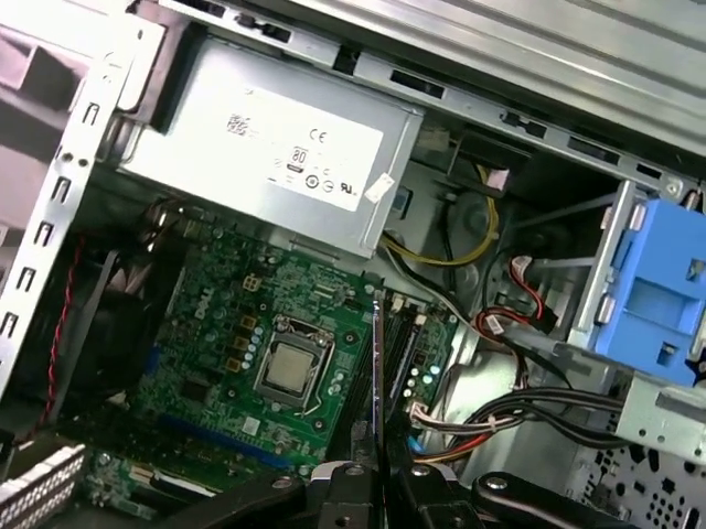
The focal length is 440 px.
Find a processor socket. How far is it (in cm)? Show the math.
Location: (298, 355)
Edge pixels: (281, 402), (307, 325)
Span in pixels = √((307 − 281)² + (402 − 325)²) = 81 px
Actual span ≈ 6.5 cm
Distance from the camera = focal length × actual span ÷ span in pixels = 440 × 6.5 ÷ 81 = 35.3 cm
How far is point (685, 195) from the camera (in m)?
0.212
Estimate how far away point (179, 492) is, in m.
0.284
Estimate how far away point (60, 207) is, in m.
0.200
